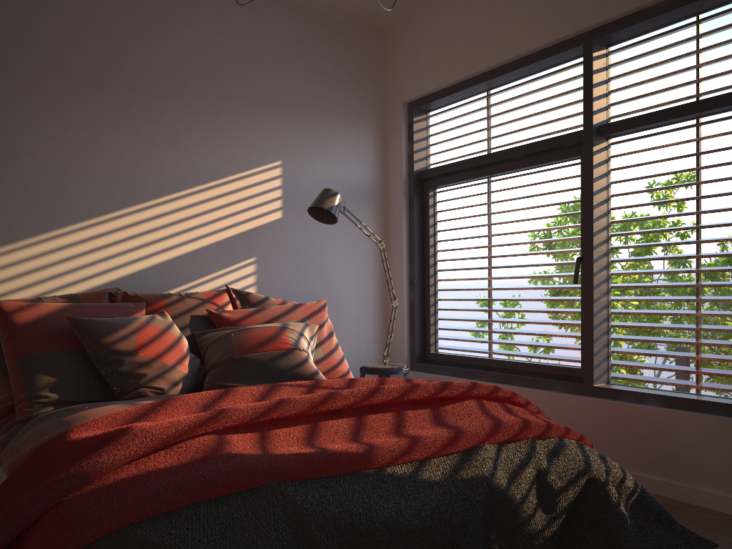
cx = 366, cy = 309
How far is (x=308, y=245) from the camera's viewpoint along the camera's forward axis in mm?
4331

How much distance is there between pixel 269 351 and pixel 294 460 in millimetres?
1302

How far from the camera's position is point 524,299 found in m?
3.90

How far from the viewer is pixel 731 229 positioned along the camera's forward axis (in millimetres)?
2900

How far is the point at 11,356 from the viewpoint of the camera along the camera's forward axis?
9.01 ft

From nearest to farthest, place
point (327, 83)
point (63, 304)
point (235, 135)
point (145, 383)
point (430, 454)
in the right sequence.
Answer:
point (430, 454) → point (145, 383) → point (63, 304) → point (235, 135) → point (327, 83)

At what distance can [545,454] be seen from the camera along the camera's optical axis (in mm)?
2321

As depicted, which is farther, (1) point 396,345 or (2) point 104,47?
(1) point 396,345

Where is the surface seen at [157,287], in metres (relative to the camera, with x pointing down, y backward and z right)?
(-0.13, -3.74, -1.23)

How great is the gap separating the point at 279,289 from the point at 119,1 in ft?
6.28

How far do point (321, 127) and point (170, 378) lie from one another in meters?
2.26

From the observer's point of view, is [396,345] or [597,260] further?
[396,345]

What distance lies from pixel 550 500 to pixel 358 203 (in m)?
2.85

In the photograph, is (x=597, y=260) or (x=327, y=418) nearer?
(x=327, y=418)

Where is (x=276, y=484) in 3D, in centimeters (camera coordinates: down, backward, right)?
(47, -171, -24)

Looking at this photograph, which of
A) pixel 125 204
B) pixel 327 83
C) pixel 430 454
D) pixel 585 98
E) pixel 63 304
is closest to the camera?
pixel 430 454

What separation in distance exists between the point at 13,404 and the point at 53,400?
287mm

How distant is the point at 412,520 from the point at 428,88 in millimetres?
3270

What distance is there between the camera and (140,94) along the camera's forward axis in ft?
12.0

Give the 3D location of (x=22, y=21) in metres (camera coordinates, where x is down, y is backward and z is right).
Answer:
(-1.51, -3.32, -1.80)

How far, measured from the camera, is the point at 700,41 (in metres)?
2.99

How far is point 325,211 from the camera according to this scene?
3878 millimetres

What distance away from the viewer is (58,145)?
11.2ft
